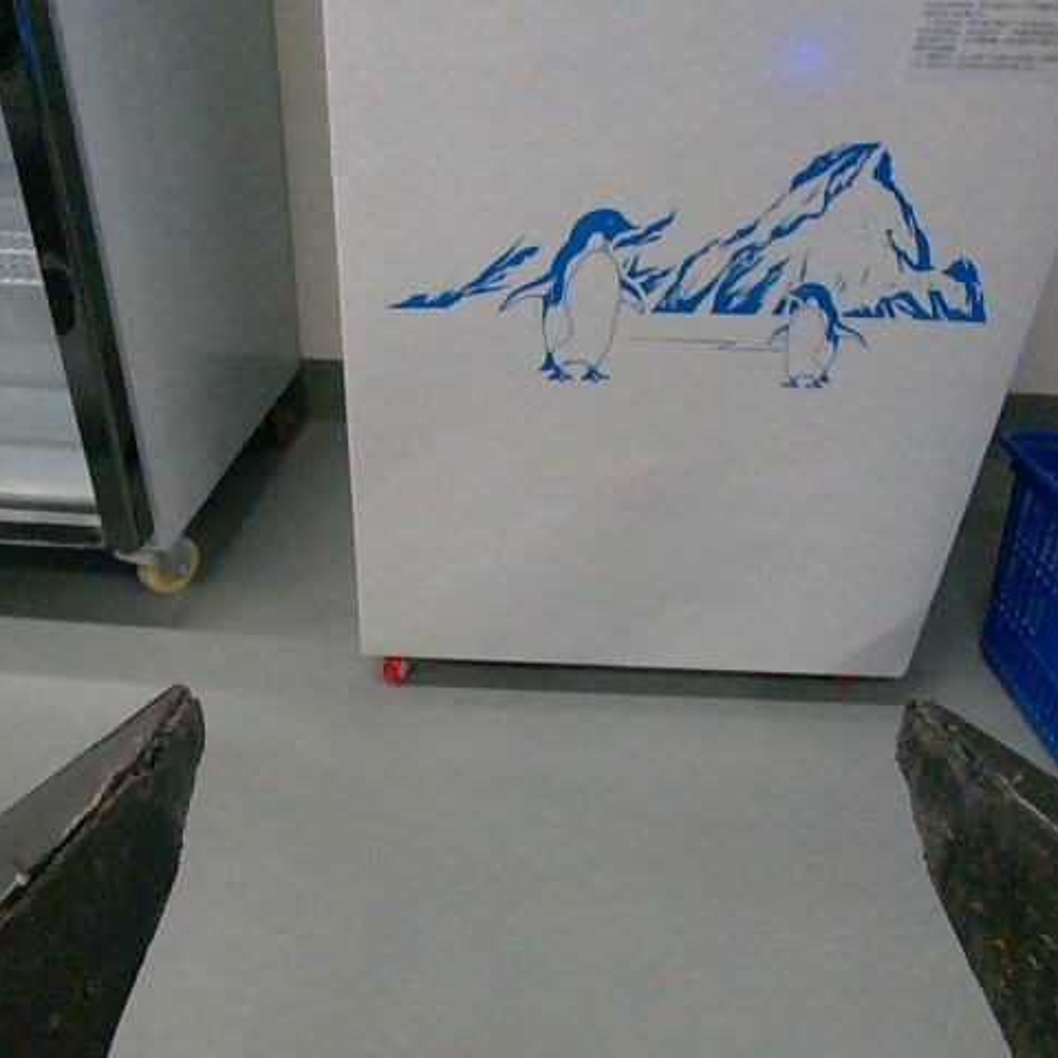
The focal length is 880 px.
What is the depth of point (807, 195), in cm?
58.7
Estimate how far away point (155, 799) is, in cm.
8.7
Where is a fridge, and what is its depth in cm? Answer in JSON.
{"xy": [695, 270], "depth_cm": 61.8}
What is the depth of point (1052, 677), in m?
0.79
